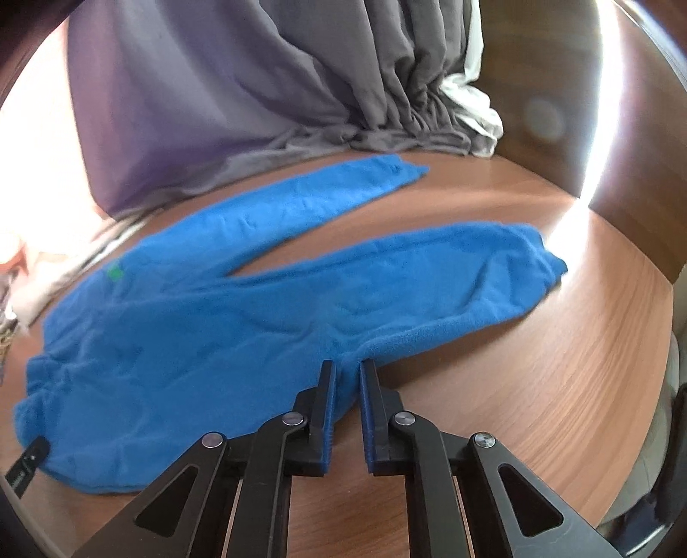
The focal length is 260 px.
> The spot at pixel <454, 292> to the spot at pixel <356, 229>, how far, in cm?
It's about 12.3 cm.
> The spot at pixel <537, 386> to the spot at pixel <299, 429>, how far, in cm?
It's about 15.6 cm.
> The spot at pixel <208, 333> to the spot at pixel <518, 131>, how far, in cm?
It's about 58.4 cm.
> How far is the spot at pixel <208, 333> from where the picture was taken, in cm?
Its depth is about 17.0 cm.
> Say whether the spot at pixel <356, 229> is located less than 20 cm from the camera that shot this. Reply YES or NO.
NO
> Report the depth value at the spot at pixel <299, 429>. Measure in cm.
Around 7.2 cm.
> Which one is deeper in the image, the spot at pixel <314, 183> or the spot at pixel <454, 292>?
Looks like the spot at pixel <314, 183>.
